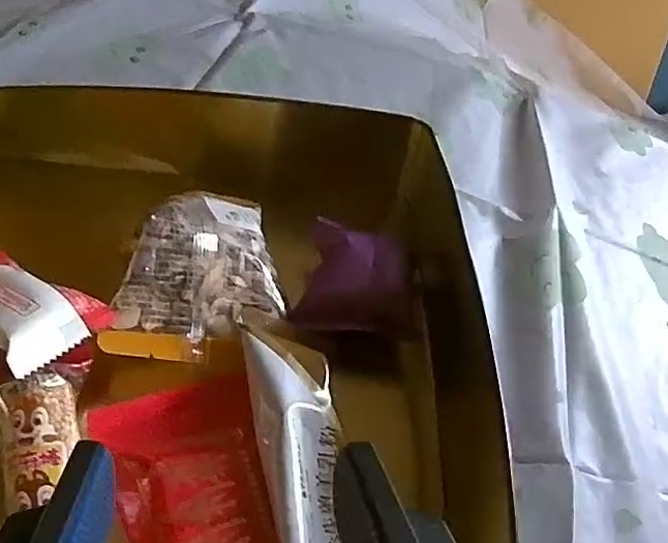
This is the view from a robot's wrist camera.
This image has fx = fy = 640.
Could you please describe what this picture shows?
A robot gripper is reaching into a gold-coloured container of assorted wrapped snacks, which sits on a pale cloth with a green pattern.
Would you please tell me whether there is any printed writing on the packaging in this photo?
Yes, there is.
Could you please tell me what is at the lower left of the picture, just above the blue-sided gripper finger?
It is a small wrapped snack with cartoon chipmunk faces on its packaging.
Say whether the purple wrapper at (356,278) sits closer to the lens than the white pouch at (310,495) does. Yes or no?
no
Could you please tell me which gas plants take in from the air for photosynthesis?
Carbon dioxide.
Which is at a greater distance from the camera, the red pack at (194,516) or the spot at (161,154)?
the spot at (161,154)
